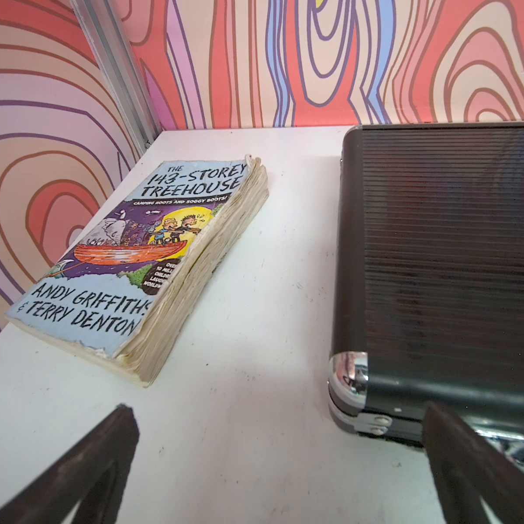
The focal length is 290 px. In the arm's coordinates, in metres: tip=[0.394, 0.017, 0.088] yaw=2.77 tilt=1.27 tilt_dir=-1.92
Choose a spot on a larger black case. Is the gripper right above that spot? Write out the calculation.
Larger black case: at (511, 249)
Going straight down, the gripper lands at: (285, 479)
Gap right in the image ≈ 0.118 m
Gap up in the image ≈ 0.075 m
Image right, in the arm's axes = (cos(yaw), sin(yaw)) = (cos(2.77), sin(2.77)) = (-0.932, 0.363)
Image up, in the arm's axes = (-sin(yaw), cos(yaw)) = (-0.363, -0.932)
Move = gap right · image right + gap up · image up = 0.118 · (-0.932, 0.363) + 0.075 · (-0.363, -0.932) = (-0.137, -0.027) m
Goal = tip + move = (0.394, 0.017) + (-0.137, -0.027) = (0.257, -0.010) m
Distance to move = √((-0.137)² + (-0.027)²) = 0.140 m
Lined up (within 0.02 m)? 0.140 ≥ 0.02, so no
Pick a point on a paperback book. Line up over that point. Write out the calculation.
Paperback book: at (143, 254)
Going straight down, the gripper lands at: (285, 479)
Gap right in the image ≈ -0.104 m
Gap up in the image ≈ 0.130 m
Image right, in the arm's axes = (cos(yaw), sin(yaw)) = (cos(2.77), sin(2.77)) = (-0.932, 0.363)
Image up, in the arm's axes = (-sin(yaw), cos(yaw)) = (-0.363, -0.932)
Move = gap right · image right + gap up · image up = -0.104 · (-0.932, 0.363) + 0.130 · (-0.363, -0.932) = (0.050, -0.159) m
Goal = tip + move = (0.394, 0.017) + (0.050, -0.159) = (0.444, -0.142) m
Distance to move = √(0.050² + (-0.159)²) = 0.167 m
Lined up before the move (within 0.02 m)? 0.167 ≥ 0.02, so no
